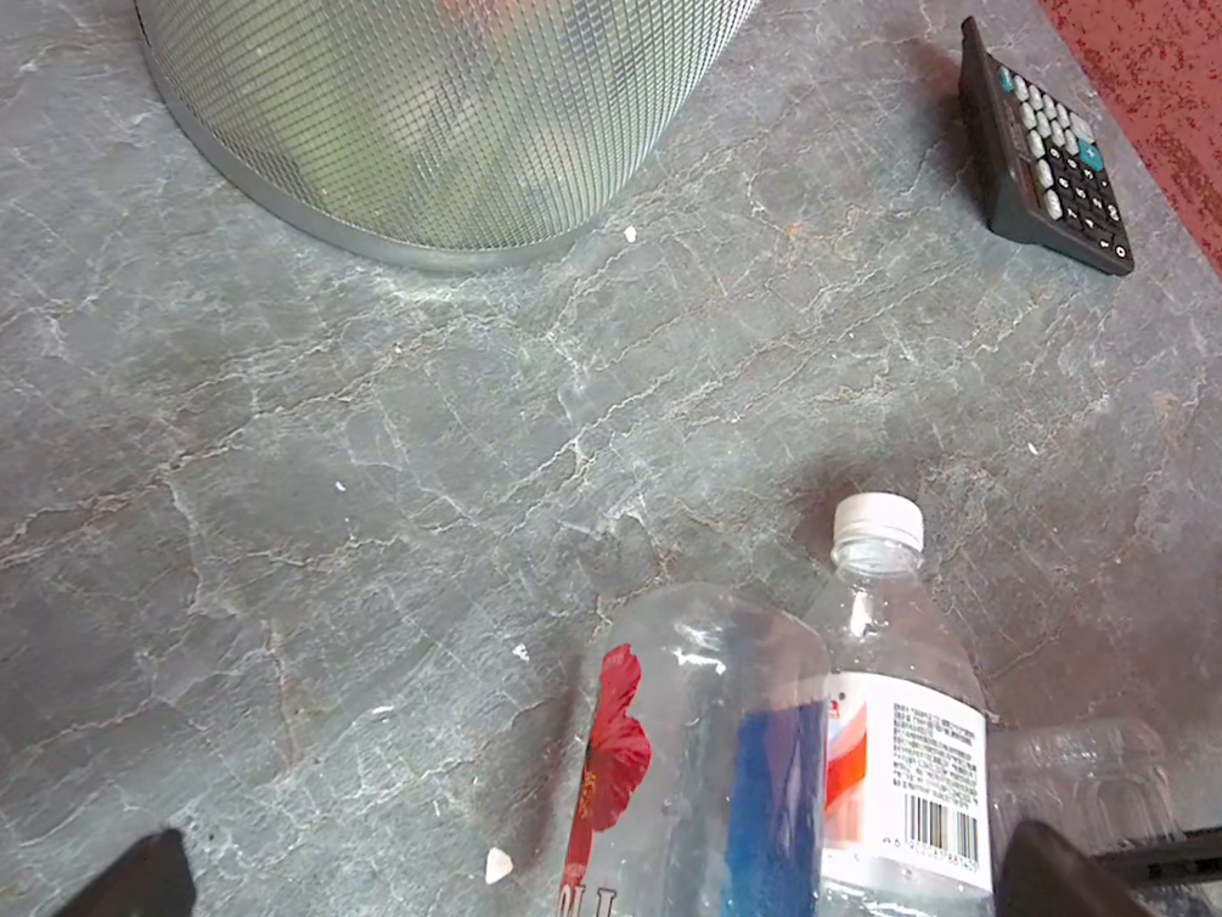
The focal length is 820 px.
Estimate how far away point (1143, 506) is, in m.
0.438
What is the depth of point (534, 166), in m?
0.272
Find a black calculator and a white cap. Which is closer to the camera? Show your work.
Black calculator: at (1036, 155), depth: about 48.8 cm
White cap: at (874, 515), depth: about 30.6 cm
Comparison: 30.6 < 48.8
Closer: white cap
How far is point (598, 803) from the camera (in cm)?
22.6
